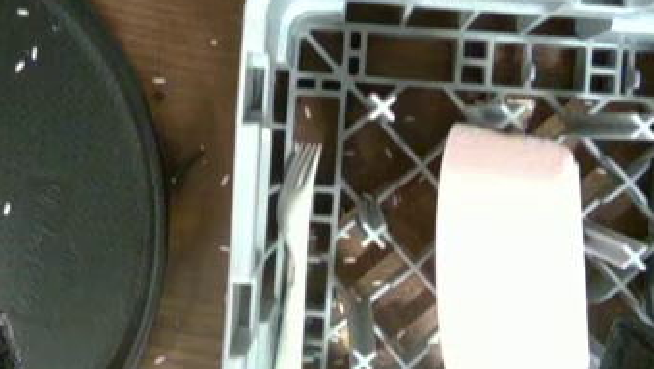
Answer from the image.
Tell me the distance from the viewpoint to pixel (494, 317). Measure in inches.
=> 9.1 inches
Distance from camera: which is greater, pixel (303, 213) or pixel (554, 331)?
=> pixel (303, 213)
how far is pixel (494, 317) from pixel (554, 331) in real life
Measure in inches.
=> 0.9 inches
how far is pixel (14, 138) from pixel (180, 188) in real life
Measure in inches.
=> 4.0 inches
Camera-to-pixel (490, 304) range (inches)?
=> 9.1 inches
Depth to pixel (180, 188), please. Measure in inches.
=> 14.1 inches
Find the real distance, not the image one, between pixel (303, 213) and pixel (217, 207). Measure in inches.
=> 2.4 inches
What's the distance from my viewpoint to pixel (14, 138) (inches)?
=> 13.9 inches
